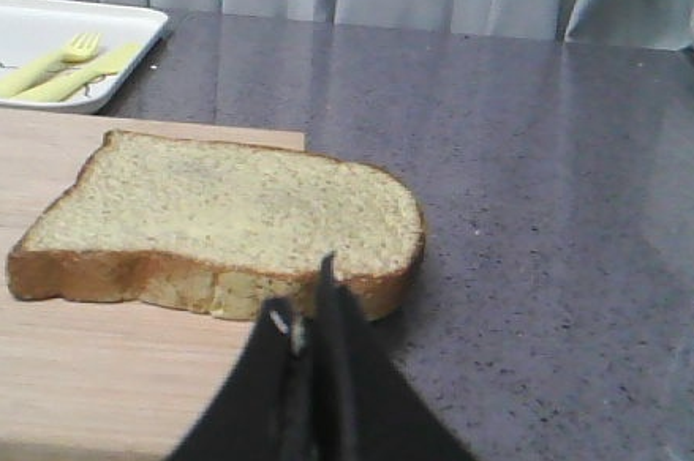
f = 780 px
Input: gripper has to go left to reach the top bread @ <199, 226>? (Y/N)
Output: Y
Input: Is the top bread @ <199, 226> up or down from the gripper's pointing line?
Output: down
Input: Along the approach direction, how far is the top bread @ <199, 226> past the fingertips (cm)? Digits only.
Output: 15.9
